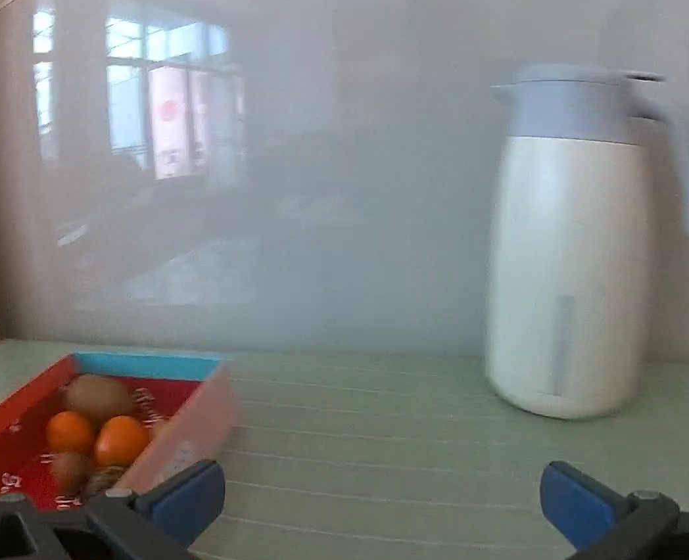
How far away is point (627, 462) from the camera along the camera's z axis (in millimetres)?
280

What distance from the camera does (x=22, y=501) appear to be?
7.5cm

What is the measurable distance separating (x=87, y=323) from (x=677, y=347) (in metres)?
0.72

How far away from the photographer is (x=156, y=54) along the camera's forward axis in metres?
0.49

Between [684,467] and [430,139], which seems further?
[430,139]

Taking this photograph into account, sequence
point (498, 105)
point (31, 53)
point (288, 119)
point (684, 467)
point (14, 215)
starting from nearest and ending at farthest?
1. point (684, 467)
2. point (498, 105)
3. point (288, 119)
4. point (31, 53)
5. point (14, 215)

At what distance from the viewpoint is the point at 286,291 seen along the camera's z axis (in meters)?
0.52

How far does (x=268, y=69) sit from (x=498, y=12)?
0.23 meters

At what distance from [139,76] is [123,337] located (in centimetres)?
32.9

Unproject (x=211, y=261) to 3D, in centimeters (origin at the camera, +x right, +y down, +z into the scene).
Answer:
(-14.8, -2.3, 53.6)

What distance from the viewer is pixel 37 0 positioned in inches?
20.31

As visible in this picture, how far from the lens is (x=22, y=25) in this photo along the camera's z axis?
1.746 feet

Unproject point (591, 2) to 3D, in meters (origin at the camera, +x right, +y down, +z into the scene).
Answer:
(0.217, -0.269, 0.363)

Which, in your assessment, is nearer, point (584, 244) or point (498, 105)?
point (584, 244)

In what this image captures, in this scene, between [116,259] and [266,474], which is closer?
[266,474]

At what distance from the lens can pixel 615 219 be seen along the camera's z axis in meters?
0.30

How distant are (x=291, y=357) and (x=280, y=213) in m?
0.15

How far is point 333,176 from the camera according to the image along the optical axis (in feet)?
1.56

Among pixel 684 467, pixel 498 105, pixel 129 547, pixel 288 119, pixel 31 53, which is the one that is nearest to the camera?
pixel 129 547

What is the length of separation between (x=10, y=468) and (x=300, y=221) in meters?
0.35

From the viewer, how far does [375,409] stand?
1.260 ft

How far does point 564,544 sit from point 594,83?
0.965 feet

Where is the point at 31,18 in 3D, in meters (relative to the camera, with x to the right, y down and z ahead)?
(-0.450, -0.392, 0.526)
